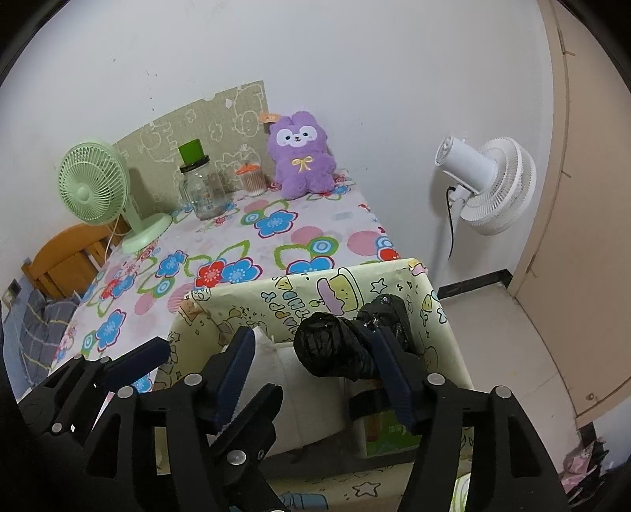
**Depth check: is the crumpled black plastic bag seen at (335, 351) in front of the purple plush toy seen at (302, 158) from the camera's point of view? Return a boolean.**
True

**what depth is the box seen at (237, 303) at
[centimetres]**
19 centimetres.

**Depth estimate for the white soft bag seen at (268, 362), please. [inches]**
5 inches.

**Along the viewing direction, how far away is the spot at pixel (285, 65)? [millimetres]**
428 millimetres.

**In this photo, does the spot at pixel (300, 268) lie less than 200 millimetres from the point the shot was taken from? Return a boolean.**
False

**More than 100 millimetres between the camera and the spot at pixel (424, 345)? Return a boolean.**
True

